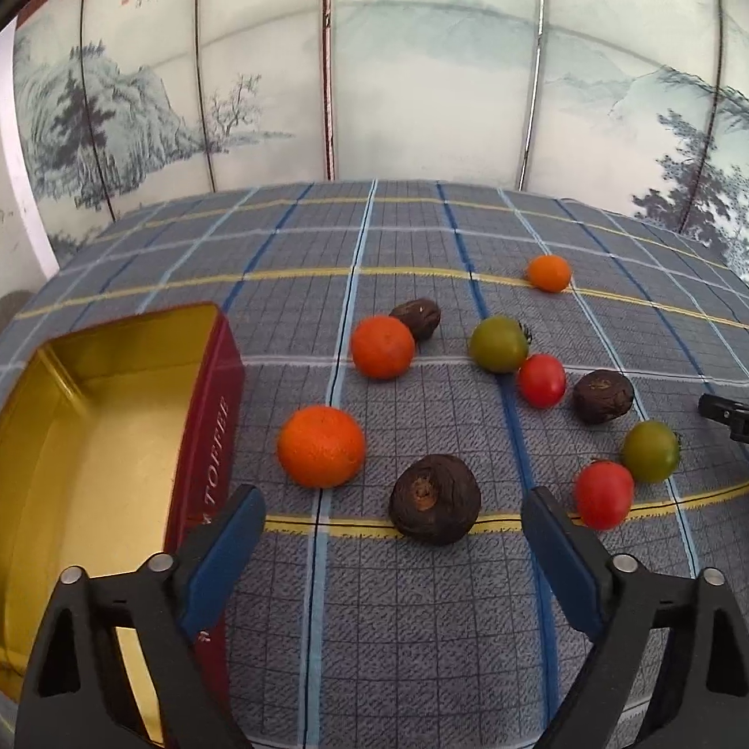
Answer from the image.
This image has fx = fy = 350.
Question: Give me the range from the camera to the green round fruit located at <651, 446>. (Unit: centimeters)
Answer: That's 14.7 cm.

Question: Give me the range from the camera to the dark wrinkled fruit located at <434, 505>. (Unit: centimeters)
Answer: That's 13.7 cm.

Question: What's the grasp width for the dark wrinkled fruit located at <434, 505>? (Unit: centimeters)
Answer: Roughly 3.7 cm.

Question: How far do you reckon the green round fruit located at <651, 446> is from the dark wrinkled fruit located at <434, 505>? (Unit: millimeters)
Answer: It's about 120 mm.

